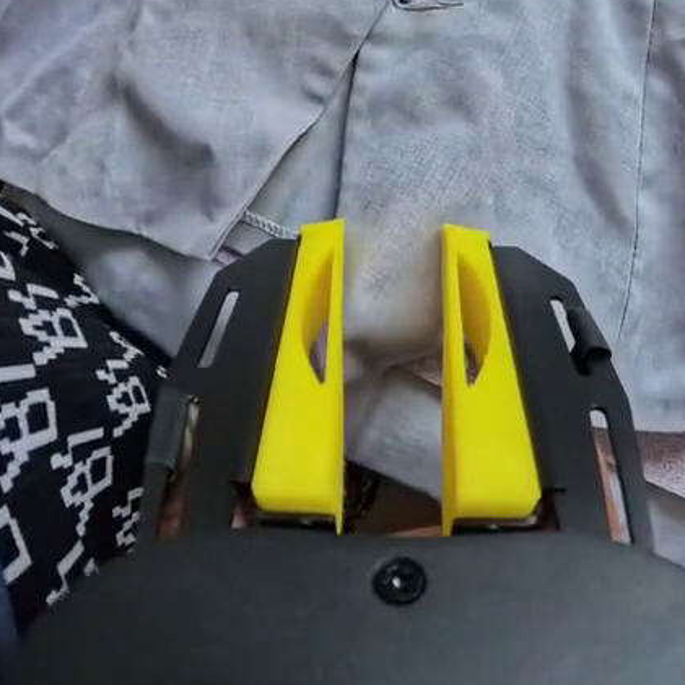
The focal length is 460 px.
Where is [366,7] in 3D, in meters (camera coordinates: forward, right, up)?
(0.180, 0.009, 0.161)

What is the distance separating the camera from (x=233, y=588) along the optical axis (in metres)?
0.05

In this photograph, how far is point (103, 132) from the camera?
0.22m

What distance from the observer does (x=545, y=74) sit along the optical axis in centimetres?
17.3

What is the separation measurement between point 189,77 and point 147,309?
12.6 centimetres

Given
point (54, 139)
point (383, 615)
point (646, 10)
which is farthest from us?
point (54, 139)

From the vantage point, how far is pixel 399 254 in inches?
7.82

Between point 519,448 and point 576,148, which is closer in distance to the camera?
point 519,448

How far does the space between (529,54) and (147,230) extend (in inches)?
8.43

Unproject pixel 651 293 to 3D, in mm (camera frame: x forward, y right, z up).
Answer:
(189, 149, 16)

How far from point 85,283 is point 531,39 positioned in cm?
27.2

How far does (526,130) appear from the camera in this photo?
0.18m

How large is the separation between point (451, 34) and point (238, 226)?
14.1cm

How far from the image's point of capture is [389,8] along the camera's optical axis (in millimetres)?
178

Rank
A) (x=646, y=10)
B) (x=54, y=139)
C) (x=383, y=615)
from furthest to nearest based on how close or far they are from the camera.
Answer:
(x=54, y=139)
(x=646, y=10)
(x=383, y=615)

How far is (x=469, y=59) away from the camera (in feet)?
0.58

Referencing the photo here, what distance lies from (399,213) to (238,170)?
8.3 cm

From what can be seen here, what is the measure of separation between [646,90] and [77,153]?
31.1cm

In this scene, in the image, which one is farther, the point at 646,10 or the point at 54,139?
the point at 54,139

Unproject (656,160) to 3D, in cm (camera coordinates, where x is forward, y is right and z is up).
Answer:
(17.3, 15.2, 8.0)

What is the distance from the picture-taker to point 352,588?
5.3 cm

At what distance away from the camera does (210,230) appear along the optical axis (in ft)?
0.71
